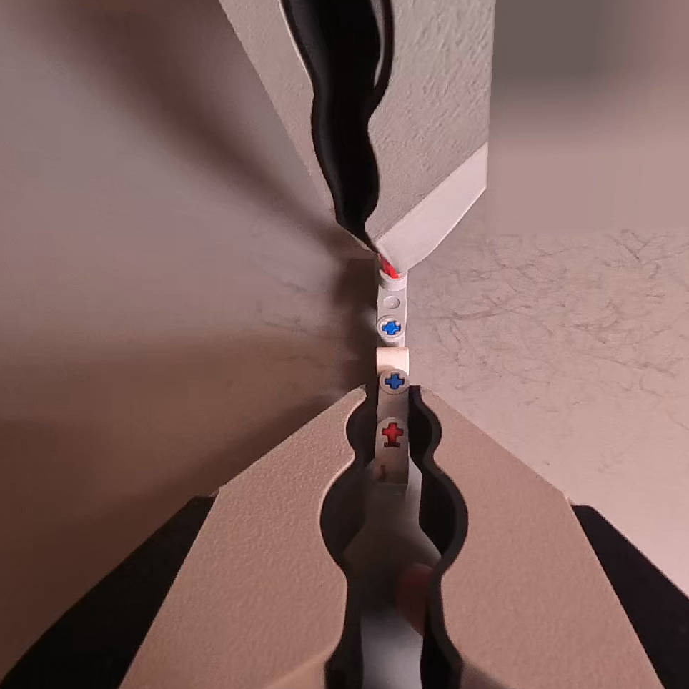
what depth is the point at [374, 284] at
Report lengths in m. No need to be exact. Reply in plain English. That's 0.17 m.
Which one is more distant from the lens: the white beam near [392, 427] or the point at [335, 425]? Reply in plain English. The white beam near [392, 427] lies farther out.
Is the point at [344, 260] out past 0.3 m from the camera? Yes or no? no
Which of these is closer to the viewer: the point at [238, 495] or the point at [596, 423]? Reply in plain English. The point at [238, 495] is nearer.
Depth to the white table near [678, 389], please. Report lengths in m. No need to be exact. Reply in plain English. The white table near [678, 389] sits about 0.16 m away.
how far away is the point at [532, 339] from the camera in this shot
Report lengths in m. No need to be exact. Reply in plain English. Roughly 0.16 m from the viewpoint.
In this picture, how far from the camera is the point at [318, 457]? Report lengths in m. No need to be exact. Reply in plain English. I'd say 0.10 m.
